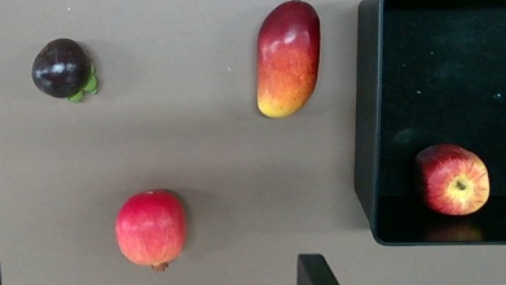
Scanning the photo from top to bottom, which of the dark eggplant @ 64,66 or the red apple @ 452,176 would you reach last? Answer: the red apple
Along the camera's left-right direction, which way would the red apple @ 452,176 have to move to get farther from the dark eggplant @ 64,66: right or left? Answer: right
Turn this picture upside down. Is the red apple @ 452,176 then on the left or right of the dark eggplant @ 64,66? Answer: left
